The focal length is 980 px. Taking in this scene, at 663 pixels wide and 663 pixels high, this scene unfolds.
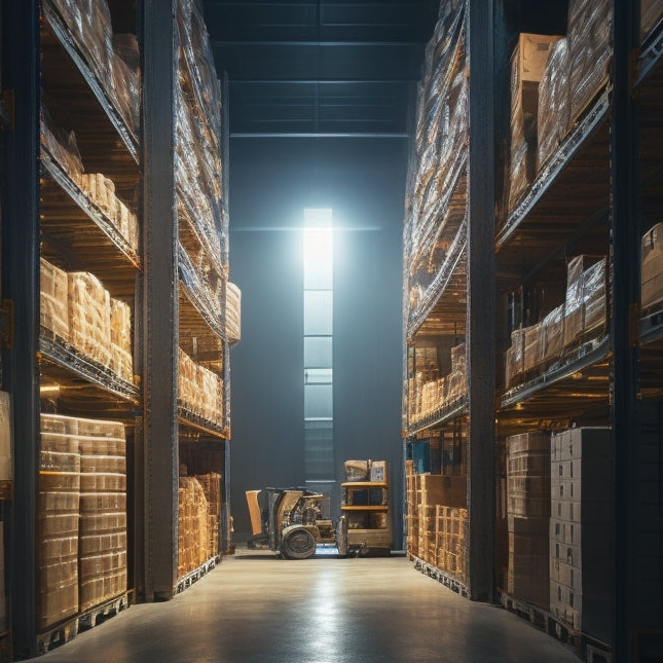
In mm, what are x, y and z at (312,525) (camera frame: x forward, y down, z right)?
(17078, 3373, -322)

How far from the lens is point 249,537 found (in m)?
21.2

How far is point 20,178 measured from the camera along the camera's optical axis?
19.8 ft

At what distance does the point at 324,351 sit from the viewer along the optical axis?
72.5 ft

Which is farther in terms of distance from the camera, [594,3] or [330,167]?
[330,167]

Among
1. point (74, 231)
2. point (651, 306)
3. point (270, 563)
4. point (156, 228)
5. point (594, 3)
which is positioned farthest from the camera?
point (270, 563)

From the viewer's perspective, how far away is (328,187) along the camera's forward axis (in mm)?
21802

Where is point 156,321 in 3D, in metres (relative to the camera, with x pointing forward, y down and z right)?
(9.73, -0.10, -1.74)

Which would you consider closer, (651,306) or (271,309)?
(651,306)

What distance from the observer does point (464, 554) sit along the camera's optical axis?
10.2 meters

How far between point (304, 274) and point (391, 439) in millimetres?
4172

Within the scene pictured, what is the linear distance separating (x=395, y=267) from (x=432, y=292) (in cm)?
923

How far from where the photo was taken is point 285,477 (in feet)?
70.2

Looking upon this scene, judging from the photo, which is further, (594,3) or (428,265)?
(428,265)

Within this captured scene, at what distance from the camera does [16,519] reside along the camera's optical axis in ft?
19.3

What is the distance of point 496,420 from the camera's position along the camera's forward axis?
376 inches

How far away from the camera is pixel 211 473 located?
47.0 feet

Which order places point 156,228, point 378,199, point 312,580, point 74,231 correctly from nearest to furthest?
point 74,231
point 156,228
point 312,580
point 378,199

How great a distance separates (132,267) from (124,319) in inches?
22.5

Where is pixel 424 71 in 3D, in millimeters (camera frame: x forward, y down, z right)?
(15553, -4133, 1470)

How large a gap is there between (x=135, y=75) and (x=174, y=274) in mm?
1995

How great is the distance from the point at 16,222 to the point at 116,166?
3.57 meters

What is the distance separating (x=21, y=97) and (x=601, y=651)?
4.81 metres
